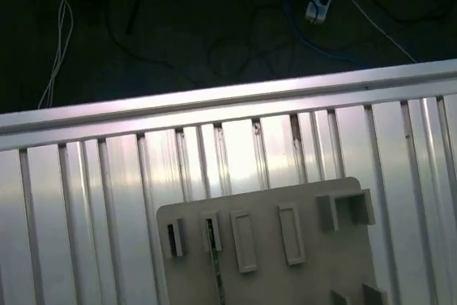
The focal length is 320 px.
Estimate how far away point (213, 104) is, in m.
0.34
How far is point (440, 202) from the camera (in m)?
0.34
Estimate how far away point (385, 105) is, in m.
0.34
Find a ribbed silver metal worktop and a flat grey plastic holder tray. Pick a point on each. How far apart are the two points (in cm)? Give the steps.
Ribbed silver metal worktop: at (59, 242), depth ≈ 32.0 cm
Flat grey plastic holder tray: at (302, 300), depth ≈ 31.7 cm
Gap across the image ≈ 24.9 cm
Depth gap = 32.0 - 31.7 = 0.3 cm
Distance = sqrt(gap across the image^2 + depth gap^2) = sqrt(24.9^2 + 0.3^2) = 24.9 cm
